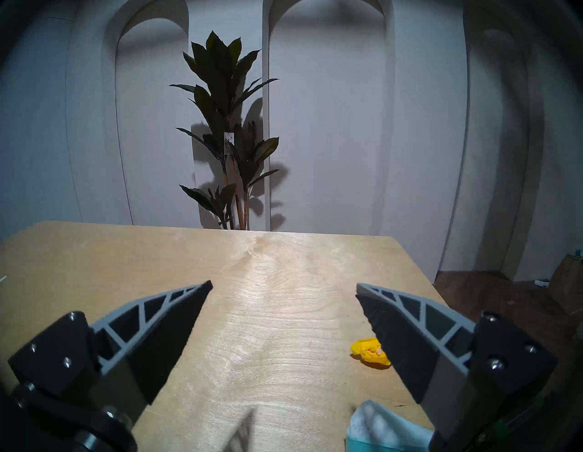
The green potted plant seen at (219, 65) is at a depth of 100.3 cm.
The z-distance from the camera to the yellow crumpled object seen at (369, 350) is 20.8 cm.
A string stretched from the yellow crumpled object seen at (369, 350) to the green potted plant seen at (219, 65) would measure 127.8 cm.
